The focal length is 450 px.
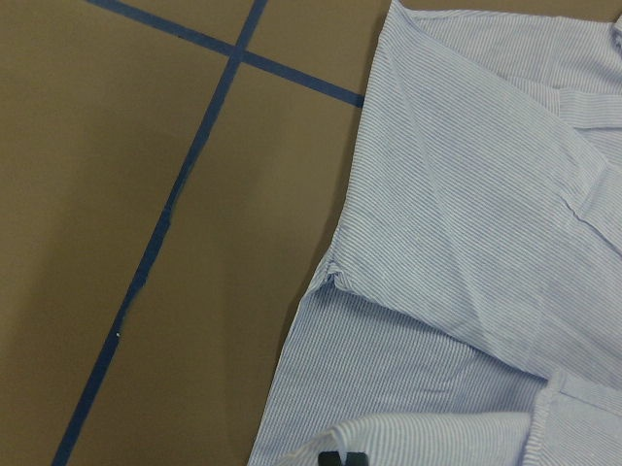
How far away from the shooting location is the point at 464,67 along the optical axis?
0.364 metres

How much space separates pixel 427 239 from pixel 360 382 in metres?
0.118

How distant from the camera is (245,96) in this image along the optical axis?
0.354 meters

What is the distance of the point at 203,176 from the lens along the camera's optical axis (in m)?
0.344

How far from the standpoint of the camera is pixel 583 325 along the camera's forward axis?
345 millimetres

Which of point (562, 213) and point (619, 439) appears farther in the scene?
point (562, 213)

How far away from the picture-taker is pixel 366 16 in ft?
1.212

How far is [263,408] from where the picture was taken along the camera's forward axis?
329 mm

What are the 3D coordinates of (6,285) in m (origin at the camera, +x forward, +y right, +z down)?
(0.324, -0.220, 0.036)

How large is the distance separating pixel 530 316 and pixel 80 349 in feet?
1.096

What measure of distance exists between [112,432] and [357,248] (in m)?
0.220

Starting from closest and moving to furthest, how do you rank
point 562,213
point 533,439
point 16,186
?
point 533,439 < point 16,186 < point 562,213

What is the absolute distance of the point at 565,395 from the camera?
306 mm

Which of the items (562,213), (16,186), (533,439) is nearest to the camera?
(533,439)

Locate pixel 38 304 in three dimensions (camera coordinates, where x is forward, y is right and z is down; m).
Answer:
(0.325, -0.197, 0.050)

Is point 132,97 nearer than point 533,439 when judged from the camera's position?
No

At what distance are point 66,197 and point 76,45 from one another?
0.121 meters

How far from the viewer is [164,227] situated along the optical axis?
0.337m

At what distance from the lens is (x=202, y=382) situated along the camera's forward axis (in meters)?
0.330

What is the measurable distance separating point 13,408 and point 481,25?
0.460 metres

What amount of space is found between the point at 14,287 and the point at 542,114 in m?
0.424

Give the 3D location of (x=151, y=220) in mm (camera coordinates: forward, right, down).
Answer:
(337, -120, -11)
